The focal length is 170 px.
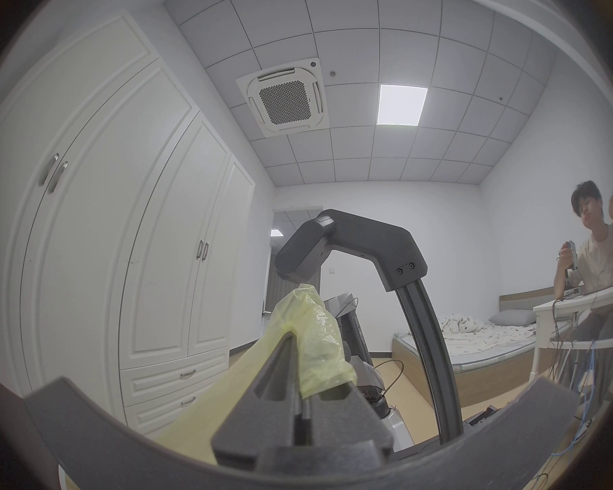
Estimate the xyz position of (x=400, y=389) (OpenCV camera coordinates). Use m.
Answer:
(0.896, 1.363, 1.229)

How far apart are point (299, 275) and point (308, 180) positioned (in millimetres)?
3185

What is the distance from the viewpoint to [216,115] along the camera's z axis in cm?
154.8

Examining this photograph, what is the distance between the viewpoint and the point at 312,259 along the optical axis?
0.813 feet

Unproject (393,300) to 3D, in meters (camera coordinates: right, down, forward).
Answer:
(1.267, 0.814, 2.334)

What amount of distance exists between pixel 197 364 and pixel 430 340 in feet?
3.74

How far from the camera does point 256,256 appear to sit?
8.820 feet

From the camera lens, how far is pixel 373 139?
2.13 meters

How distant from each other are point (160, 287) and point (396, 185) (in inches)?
134.46

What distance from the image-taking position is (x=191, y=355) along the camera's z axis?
2.458 ft

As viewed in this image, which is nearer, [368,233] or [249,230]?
[368,233]

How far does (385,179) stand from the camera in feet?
9.52

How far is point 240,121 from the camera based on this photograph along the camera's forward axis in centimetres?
195.6

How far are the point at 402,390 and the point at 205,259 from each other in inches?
77.81

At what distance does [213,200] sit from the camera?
38.43 inches

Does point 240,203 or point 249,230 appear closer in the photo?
point 240,203

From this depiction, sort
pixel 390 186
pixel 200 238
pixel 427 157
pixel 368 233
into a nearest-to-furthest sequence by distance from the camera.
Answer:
pixel 368 233 → pixel 200 238 → pixel 427 157 → pixel 390 186

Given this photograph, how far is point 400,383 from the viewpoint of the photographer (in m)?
1.34

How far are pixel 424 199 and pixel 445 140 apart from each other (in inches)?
41.59

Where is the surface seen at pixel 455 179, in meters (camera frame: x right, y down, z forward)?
(2.755, -1.205, 2.497)

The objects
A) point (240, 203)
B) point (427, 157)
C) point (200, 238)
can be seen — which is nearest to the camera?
point (200, 238)

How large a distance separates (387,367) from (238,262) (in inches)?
83.72

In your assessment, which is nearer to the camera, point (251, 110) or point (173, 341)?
point (173, 341)
